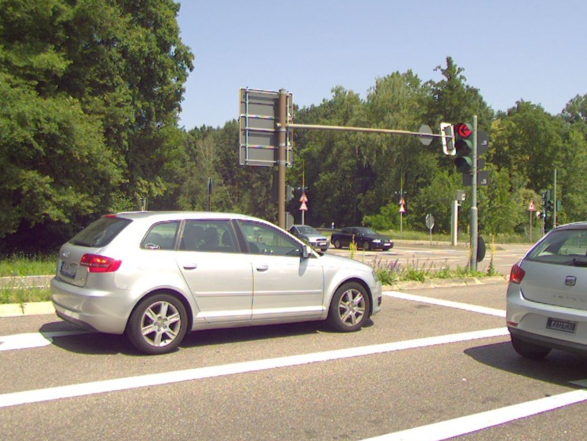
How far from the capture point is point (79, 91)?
25.2 meters

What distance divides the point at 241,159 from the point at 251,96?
8.06 ft

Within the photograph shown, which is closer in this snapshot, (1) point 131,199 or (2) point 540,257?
(2) point 540,257

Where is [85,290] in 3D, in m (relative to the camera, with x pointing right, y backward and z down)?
(-2.04, -5.62, 0.66)

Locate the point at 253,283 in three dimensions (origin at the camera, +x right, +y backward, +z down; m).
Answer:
(-0.46, -6.58, 0.67)

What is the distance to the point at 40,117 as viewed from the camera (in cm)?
1987

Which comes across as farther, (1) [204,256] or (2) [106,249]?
(1) [204,256]

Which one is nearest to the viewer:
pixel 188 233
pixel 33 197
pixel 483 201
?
pixel 188 233

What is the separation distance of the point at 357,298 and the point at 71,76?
20.8 metres

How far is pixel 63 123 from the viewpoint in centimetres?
2166

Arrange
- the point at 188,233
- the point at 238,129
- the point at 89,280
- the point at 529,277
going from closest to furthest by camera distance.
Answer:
the point at 89,280 < the point at 529,277 < the point at 188,233 < the point at 238,129

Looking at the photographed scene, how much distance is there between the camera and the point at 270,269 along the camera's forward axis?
6.70m

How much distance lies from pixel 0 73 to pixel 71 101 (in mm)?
4058

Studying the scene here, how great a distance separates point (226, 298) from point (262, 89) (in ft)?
59.0

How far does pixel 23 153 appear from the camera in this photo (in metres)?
21.3

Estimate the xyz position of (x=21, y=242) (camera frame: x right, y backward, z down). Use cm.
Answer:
(-1357, -2827, 107)

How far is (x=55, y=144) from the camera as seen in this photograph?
837 inches

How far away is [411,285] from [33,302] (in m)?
6.96

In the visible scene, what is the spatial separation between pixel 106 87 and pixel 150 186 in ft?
27.2

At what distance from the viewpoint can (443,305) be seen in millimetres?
9377

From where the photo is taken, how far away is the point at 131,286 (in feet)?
18.9

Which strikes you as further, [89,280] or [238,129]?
[238,129]

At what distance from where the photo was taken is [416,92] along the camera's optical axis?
77111mm
